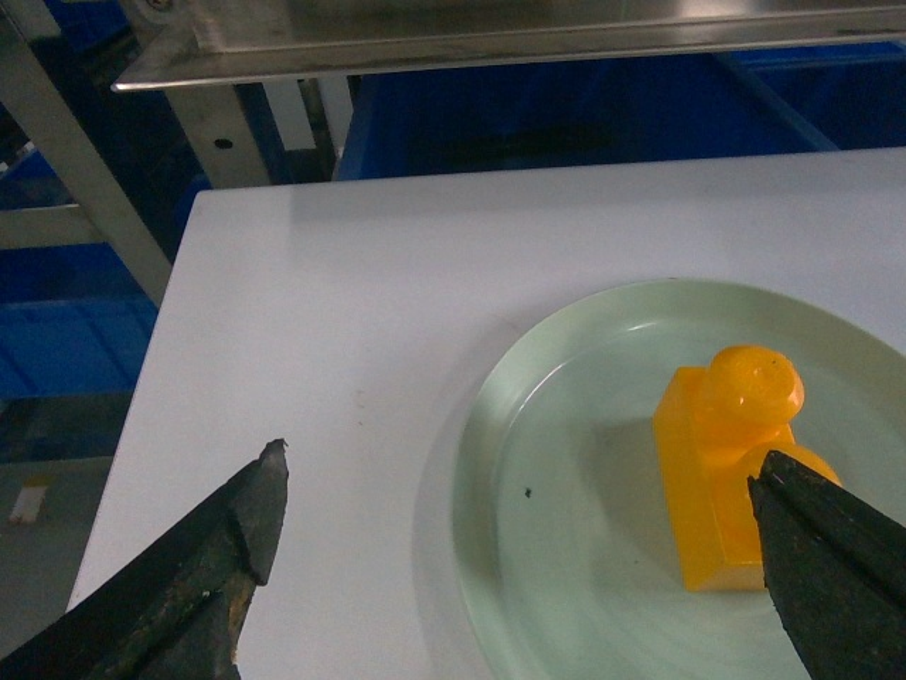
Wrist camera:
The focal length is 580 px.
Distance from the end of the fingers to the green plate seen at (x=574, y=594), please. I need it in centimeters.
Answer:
Around 10.1 centimeters.
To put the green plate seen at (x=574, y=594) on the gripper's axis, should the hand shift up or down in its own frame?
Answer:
Down.
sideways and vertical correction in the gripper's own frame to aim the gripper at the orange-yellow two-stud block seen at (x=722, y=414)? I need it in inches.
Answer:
2.5 inches right; 1.1 inches down.
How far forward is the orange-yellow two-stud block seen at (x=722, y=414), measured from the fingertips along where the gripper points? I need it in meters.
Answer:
Around 0.055 meters.
